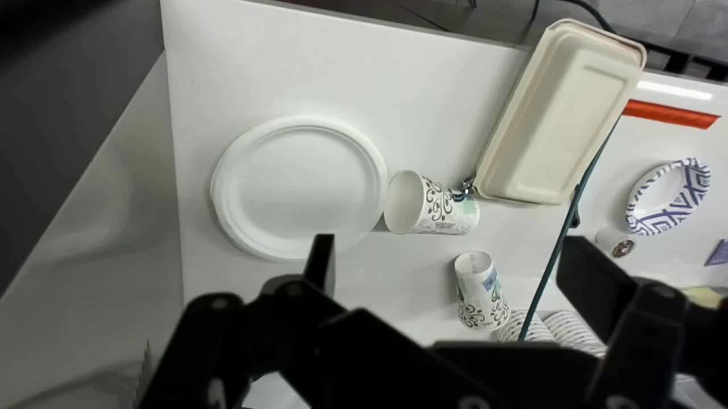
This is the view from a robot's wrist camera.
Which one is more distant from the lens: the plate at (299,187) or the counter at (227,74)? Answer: the plate
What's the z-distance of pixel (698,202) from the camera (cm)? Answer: ~71 centimeters
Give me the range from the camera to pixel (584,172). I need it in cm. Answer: ~57 centimeters
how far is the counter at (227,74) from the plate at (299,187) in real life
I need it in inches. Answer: ~6 inches
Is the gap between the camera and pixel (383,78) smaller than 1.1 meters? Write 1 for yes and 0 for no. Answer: 1
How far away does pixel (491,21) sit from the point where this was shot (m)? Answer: ~1.29 meters
